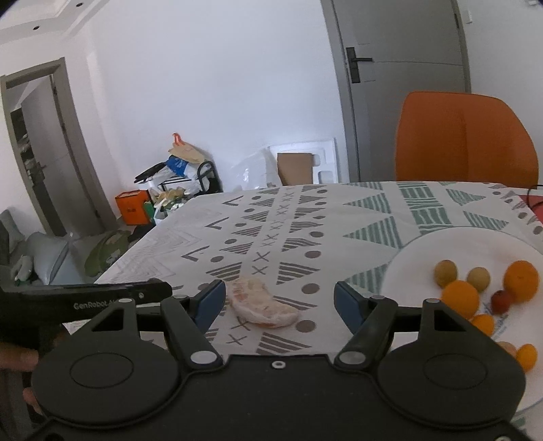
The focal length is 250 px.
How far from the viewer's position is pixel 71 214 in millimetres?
2248

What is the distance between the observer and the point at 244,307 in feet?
0.751

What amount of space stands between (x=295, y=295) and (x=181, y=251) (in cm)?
20.7

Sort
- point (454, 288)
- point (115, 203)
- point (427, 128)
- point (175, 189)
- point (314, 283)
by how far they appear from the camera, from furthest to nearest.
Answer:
point (115, 203) → point (175, 189) → point (427, 128) → point (314, 283) → point (454, 288)

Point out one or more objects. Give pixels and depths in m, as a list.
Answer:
- white plate (441,248): 0.221 m

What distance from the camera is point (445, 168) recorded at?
21.97 inches

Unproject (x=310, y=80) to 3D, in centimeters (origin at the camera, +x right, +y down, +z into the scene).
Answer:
(19.3, -88.7, 139.1)

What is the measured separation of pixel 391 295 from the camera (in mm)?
186

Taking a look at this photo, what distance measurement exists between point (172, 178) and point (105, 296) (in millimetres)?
1864

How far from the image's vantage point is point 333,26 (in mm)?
1148

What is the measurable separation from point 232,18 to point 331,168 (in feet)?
4.109

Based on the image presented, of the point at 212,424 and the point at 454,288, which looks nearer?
the point at 212,424

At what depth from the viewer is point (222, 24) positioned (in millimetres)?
1289

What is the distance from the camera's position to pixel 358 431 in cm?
3.3

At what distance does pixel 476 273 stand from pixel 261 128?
5.409 feet

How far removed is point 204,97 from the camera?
1618 mm

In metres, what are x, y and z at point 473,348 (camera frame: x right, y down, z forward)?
(0.054, 0.035, 0.048)

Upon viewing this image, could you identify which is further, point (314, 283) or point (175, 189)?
point (175, 189)
